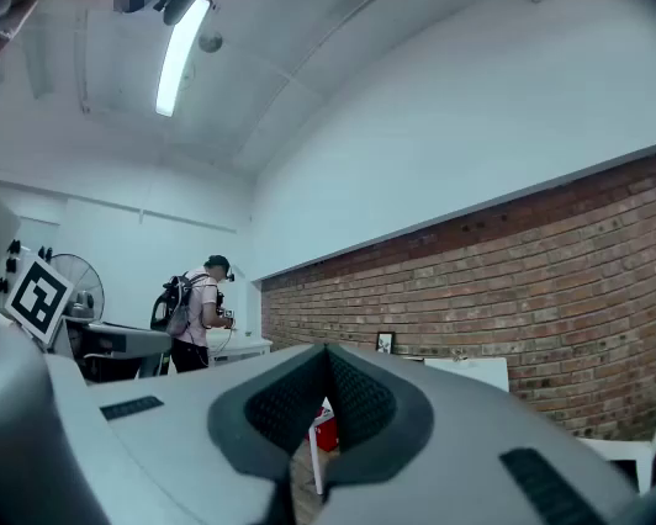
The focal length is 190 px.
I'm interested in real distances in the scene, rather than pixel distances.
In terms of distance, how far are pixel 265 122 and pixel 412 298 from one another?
7.756 ft

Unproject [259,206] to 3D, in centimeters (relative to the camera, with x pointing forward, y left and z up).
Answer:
(242.4, 94.7, 77.2)

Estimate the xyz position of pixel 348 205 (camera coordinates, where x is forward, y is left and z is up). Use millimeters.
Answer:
(1186, -134, 378)

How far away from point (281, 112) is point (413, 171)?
1.765 m

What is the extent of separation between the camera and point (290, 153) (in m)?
1.978

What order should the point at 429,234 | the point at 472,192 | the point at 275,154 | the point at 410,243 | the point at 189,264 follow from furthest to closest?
the point at 275,154, the point at 189,264, the point at 410,243, the point at 429,234, the point at 472,192

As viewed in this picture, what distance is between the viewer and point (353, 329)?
1.206m

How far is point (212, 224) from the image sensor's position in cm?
224.7

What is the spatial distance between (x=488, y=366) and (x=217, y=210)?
3037 mm

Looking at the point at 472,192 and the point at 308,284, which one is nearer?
the point at 472,192

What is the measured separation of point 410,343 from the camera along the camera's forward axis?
0.913 metres

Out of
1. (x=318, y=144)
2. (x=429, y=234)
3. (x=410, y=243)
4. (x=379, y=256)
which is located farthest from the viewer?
(x=318, y=144)

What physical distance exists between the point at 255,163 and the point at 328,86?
1.538 metres

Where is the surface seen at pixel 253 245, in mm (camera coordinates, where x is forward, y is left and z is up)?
(2381, 995, 218)

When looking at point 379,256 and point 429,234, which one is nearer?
point 429,234

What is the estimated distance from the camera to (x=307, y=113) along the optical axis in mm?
1741

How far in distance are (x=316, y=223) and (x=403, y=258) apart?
0.721 m

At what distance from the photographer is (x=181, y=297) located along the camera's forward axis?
103.7 centimetres

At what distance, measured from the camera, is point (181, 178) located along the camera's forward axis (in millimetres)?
2037

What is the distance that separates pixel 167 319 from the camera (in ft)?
3.318

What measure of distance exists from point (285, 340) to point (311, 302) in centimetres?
58.1

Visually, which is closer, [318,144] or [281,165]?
[318,144]

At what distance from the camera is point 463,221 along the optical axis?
2.579ft
